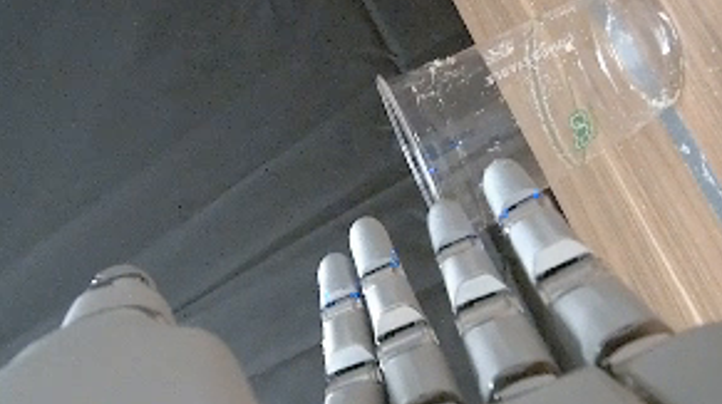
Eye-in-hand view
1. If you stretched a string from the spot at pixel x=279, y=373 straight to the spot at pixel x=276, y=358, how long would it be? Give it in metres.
about 0.015 m
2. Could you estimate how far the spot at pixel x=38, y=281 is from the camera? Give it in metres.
about 0.661 m
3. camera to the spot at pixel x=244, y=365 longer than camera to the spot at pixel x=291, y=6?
no
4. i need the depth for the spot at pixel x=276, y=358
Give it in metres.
about 0.569 m
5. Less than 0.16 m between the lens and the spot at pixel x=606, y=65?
no
